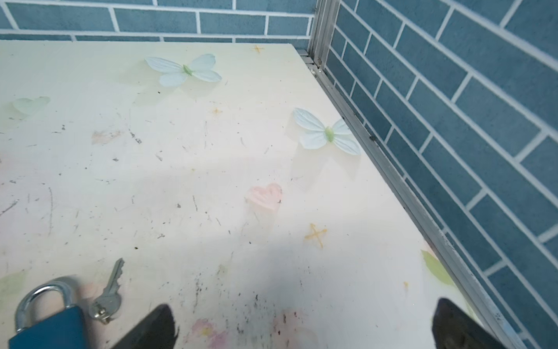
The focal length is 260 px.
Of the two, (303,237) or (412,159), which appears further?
(412,159)

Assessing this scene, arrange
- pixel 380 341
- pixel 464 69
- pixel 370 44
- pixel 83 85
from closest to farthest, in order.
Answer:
pixel 380 341 < pixel 464 69 < pixel 83 85 < pixel 370 44

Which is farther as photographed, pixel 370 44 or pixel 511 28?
pixel 370 44

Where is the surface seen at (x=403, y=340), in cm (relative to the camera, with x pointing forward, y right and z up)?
(22.3, 10.8, -13.3)

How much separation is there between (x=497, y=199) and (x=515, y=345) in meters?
0.136

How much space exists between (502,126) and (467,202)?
0.097 metres

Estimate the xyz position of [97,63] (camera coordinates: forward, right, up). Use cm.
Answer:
(40.0, -26.2, 15.1)

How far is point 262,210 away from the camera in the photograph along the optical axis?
0.931 ft

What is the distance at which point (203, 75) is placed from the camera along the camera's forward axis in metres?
0.422

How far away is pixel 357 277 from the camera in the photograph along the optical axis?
25.2cm

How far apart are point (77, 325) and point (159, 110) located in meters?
0.241

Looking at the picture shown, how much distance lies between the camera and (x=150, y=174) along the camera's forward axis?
0.962 feet

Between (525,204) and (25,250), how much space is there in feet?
1.528

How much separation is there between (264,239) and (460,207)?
261 millimetres

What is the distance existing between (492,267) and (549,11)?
0.259 meters

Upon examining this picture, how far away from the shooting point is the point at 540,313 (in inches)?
10.30

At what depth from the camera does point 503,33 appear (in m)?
0.249

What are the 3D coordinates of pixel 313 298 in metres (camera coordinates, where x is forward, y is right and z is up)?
(0.235, 0.032, -0.103)

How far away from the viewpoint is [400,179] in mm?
395

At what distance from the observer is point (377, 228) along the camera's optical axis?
0.289 metres

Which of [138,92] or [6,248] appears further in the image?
[138,92]

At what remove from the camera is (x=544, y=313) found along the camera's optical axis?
259 millimetres

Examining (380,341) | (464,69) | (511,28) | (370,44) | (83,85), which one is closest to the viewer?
(380,341)
